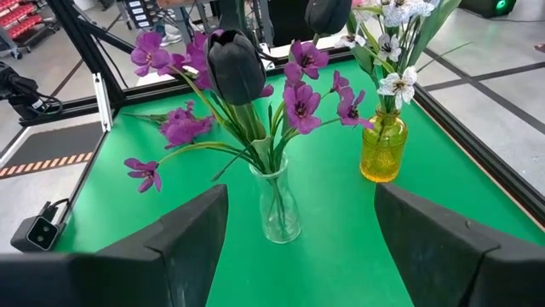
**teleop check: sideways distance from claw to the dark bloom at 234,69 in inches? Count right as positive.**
-1.2

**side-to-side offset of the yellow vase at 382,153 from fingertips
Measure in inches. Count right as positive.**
6.3

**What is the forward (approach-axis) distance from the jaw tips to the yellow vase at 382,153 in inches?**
11.8

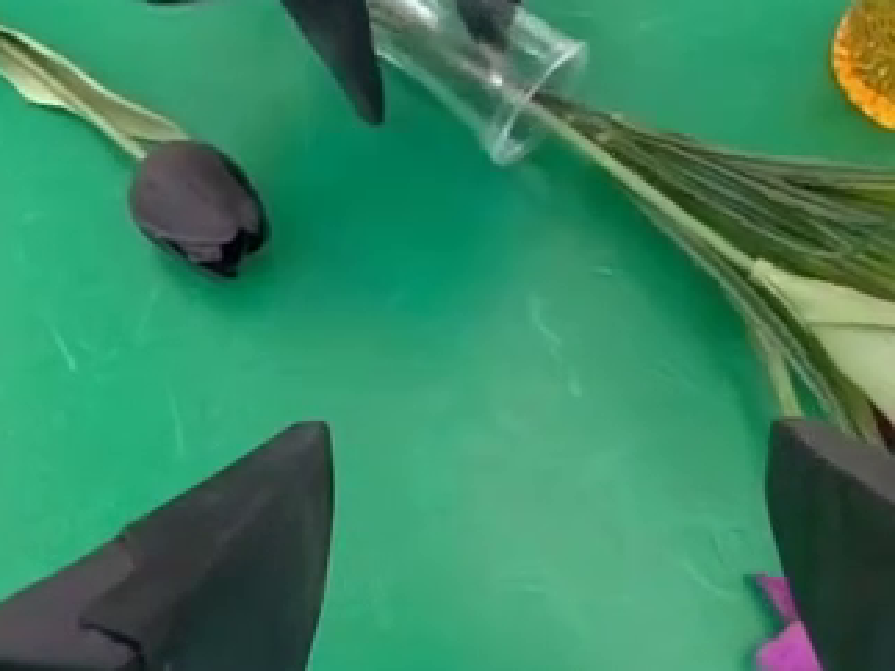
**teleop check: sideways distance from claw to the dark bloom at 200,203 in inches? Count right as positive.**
-3.4

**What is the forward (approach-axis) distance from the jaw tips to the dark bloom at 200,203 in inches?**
6.6

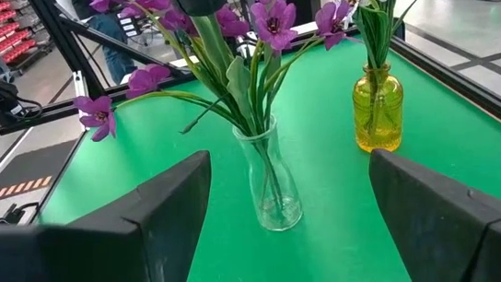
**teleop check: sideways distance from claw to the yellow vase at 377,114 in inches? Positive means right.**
5.9

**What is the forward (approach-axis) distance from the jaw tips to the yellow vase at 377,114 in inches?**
11.1

